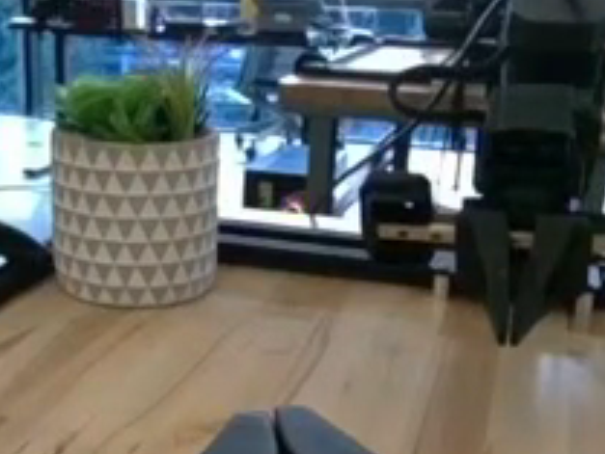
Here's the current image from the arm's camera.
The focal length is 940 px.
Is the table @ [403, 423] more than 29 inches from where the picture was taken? no
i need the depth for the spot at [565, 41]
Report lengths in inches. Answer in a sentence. In camera coordinates, the spot at [565, 41] has a depth of 22.3 inches.
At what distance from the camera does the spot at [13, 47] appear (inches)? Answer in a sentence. Seen from the camera, the spot at [13, 47] lies at a depth of 185.1 inches.
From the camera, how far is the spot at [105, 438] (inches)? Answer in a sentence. The spot at [105, 438] appears at a camera distance of 19.7 inches.
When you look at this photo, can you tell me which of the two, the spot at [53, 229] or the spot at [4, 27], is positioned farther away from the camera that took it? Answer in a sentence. Depth comparison of the spot at [53, 229] and the spot at [4, 27]: the farther is the spot at [4, 27].
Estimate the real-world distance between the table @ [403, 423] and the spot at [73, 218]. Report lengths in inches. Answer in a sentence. A straight line from the table @ [403, 423] to the spot at [73, 218] would be 11.6 inches long.
